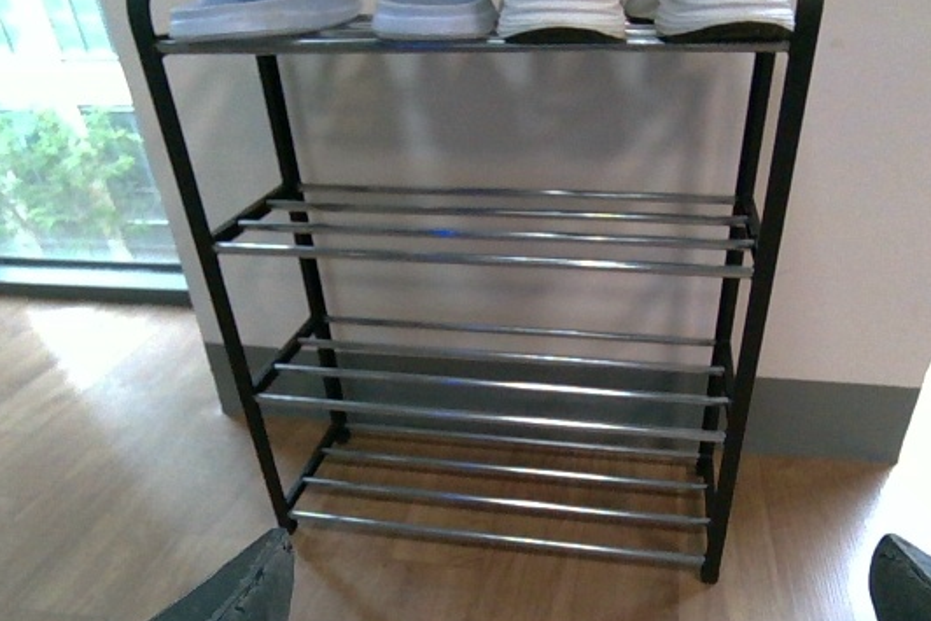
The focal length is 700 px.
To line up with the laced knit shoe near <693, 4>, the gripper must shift right.
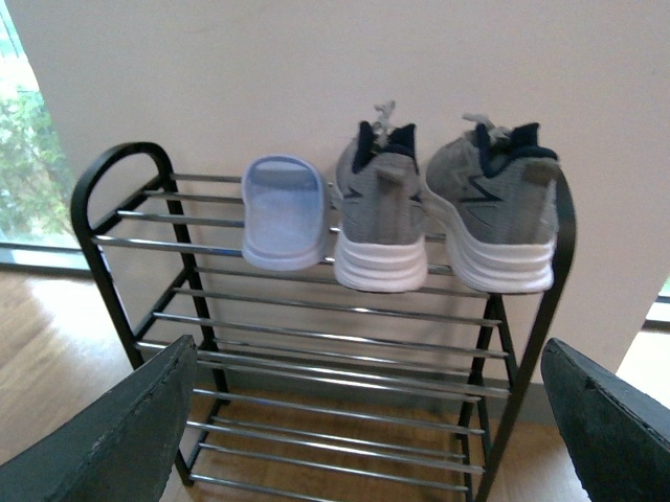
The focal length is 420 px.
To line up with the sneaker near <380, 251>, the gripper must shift right.
